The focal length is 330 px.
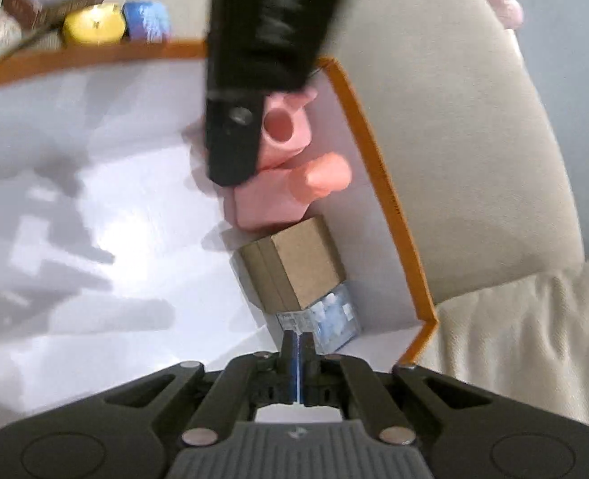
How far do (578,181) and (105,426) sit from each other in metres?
0.590

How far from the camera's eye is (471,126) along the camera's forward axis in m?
0.306

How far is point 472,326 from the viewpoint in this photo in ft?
0.816

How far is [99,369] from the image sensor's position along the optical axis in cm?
16.2

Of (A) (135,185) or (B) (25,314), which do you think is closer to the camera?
(B) (25,314)

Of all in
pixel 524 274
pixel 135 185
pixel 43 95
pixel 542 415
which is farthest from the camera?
pixel 524 274

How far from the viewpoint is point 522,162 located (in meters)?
0.289

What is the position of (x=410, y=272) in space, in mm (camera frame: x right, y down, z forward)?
(70, 19, 192)

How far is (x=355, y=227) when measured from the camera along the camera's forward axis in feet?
0.682

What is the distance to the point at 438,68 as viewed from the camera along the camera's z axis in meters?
0.314

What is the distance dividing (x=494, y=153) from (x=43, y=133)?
384 millimetres

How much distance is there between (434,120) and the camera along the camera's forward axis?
12.64 inches

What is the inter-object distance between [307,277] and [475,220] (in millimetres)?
207

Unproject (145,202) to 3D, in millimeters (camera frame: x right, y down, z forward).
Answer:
(-99, -26, 207)

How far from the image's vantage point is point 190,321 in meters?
0.207

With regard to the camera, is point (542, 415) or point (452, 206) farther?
point (452, 206)

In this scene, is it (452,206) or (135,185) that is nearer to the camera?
(135,185)

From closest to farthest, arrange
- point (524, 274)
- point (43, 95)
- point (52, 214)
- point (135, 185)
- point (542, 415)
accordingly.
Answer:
point (542, 415) < point (43, 95) < point (52, 214) < point (135, 185) < point (524, 274)

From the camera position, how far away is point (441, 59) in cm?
31.2

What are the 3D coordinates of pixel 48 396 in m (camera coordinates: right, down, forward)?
(-0.141, 0.085, 0.136)

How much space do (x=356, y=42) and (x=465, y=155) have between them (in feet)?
0.601

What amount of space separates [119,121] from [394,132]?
0.889ft

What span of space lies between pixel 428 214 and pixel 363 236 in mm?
161
